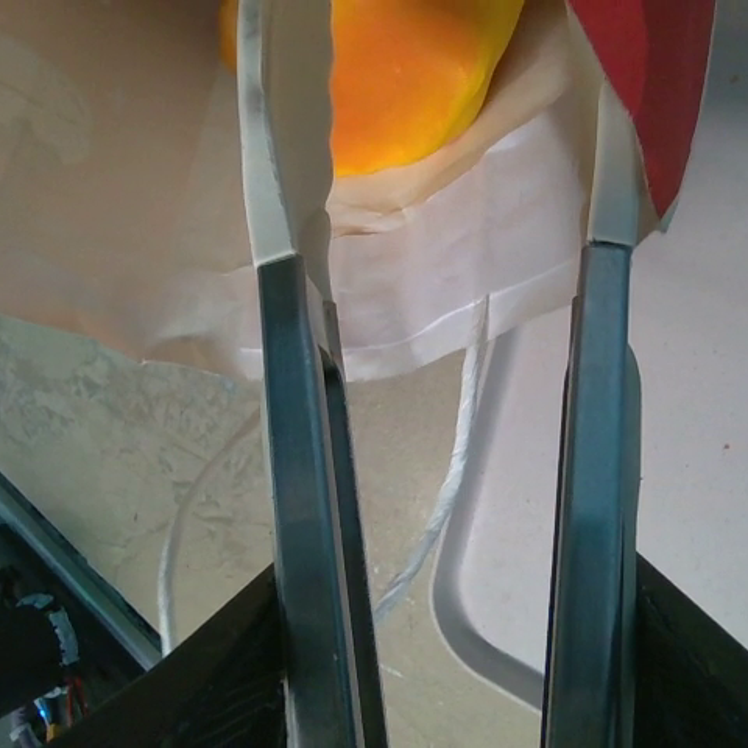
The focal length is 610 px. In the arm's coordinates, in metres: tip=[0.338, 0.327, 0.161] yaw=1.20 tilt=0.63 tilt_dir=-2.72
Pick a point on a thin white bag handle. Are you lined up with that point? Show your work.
Thin white bag handle: pixel (457, 466)
Spot straight below the gripper: (458, 578)
Gap right in the picture ≈ -0.078 m
Gap up in the picture ≈ -0.018 m (as if seen from straight overhead; perspective puts the point's pixel above the landing spot)
Picture right, in the arm's axes = (cos(yaw), sin(yaw)) = (cos(1.20), sin(1.20)) = (0.362, 0.932)
Picture up, in the arm's axes = (-sin(yaw), cos(yaw)) = (-0.932, 0.362)
Move = gap right × picture right + gap up × picture up = -0.078 × (0.362, 0.932) + (-0.018) × (-0.932, 0.362) = (-0.011, -0.079) m
New position = tip + move = (0.338, 0.327) + (-0.011, -0.079) = (0.327, 0.248) m
Length of the move = √((-0.011)² + (-0.079)²) = 0.080 m
Lined up (within 0.02 m)? 0.080 ≥ 0.02, so no
